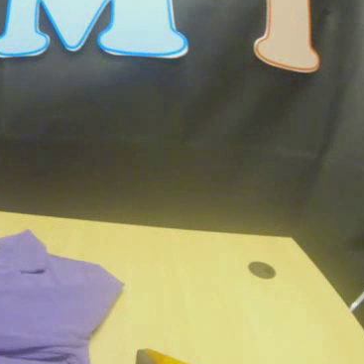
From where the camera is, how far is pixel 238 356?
31.9cm

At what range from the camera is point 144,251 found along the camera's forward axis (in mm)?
513

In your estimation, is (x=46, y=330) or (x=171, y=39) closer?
(x=46, y=330)

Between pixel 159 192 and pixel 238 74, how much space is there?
29.6cm

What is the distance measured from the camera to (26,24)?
465 mm

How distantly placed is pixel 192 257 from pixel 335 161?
1.272 ft

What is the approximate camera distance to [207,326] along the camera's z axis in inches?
14.22

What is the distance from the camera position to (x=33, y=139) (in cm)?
53.3

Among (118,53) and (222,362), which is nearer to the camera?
(222,362)

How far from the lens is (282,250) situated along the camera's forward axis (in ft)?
1.982

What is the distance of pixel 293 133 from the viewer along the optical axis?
2.022 ft

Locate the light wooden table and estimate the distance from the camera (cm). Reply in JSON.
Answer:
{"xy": [226, 324], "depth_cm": 37.1}

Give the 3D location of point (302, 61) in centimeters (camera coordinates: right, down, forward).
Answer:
(26.2, -26.8, 56.5)

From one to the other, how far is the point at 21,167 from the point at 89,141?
147 mm

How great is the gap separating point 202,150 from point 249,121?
0.112 metres

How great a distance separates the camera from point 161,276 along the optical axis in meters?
0.453

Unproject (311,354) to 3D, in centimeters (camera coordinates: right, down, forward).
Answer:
(19.2, 23.3, 33.4)
